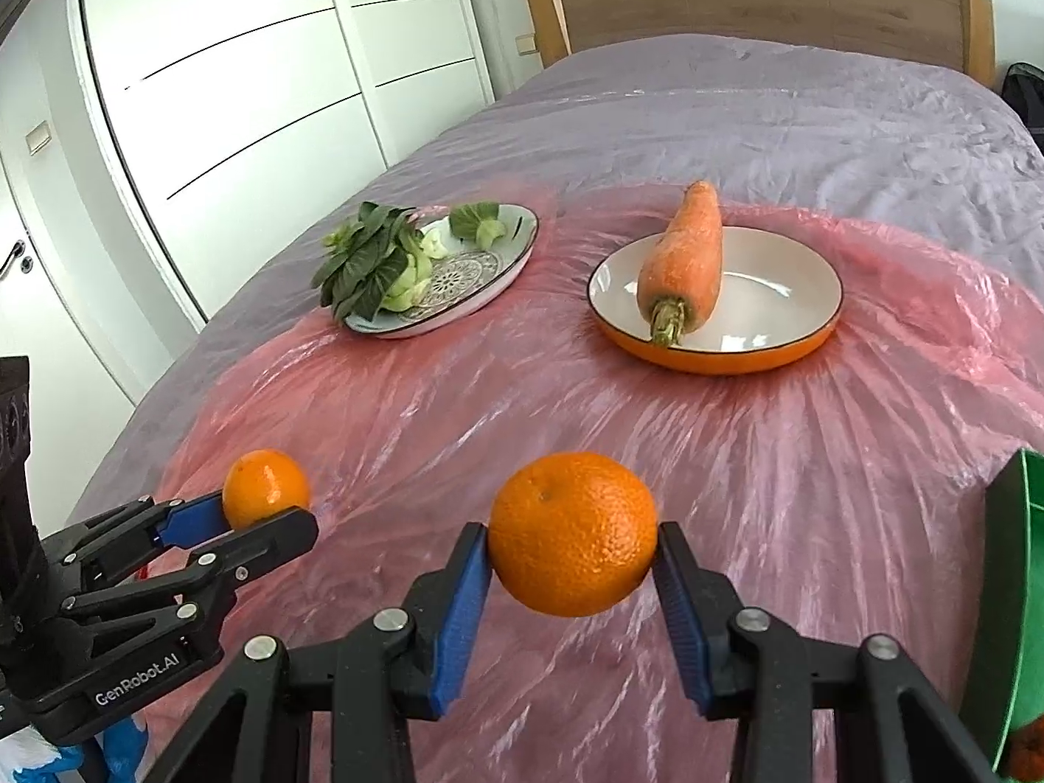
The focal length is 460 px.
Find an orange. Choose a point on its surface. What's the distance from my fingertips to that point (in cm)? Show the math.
Where the fingertips would meet: at (574, 541), depth ≈ 12.9 cm
Orange: at (571, 533), depth ≈ 10.1 cm
Forward = object depth - fingertip depth = 10.1 - 12.9 = -2.8 cm
Right of the fingertips ≈ -0.1 cm
Down from the fingertips ≈ -1.0 cm
Straight-line distance = √(forward² + right² + down²) = √((-2.8)² + (-0.1)² + (-1.0)²) = 3.0 cm
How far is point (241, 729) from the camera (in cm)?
4.3
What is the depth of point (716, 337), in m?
0.249
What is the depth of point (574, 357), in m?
0.274
